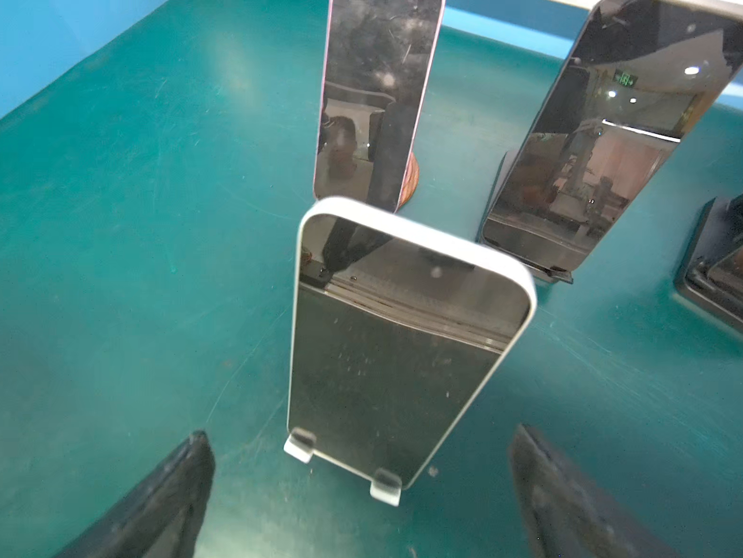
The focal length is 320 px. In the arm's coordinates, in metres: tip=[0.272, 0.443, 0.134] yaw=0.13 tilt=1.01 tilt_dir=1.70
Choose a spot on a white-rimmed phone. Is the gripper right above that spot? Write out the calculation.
White-rimmed phone: pixel (401, 346)
Going straight down, the gripper lands at: (351, 471)
Error right in the picture ~ 0.019 m
Error up in the picture ~ 0.038 m
Picture right, in the arm's axes = (cos(yaw), sin(yaw)) = (cos(0.13), sin(0.13)) = (0.992, 0.130)
Picture up, in the arm's axes = (-sin(yaw), cos(yaw)) = (-0.130, 0.992)
Move = error right * picture right + error up * picture up = 0.019 * (0.992, 0.130) + 0.038 * (-0.130, 0.992) = (0.014, 0.040) m
Goal = tip + move = (0.272, 0.443) + (0.014, 0.040) = (0.286, 0.483) m
Distance to move = sqrt(0.014**2 + 0.040**2) = 0.042 m
Lined up (within 0.02 m)? 0.042 >= 0.02, so no
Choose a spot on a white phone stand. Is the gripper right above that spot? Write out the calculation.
White phone stand: pixel (385, 487)
Going straight down, the gripper lands at: (351, 471)
Error right in the picture ~ 0.019 m
Error up in the picture ~ -0.008 m
Picture right, in the arm's axes = (cos(yaw), sin(yaw)) = (cos(0.13), sin(0.13)) = (0.992, 0.130)
Picture up, in the arm's axes = (-sin(yaw), cos(yaw)) = (-0.130, 0.992)
Move = error right * picture right + error up * picture up = 0.019 * (0.992, 0.130) + (-0.008) * (-0.130, 0.992) = (0.020, -0.005) m
Goal = tip + move = (0.272, 0.443) + (0.020, -0.005) = (0.292, 0.438) m
Distance to move = sqrt(0.020**2 + (-0.005)**2) = 0.021 m
Lined up (within 0.02 m)? 0.021 >= 0.02, so no
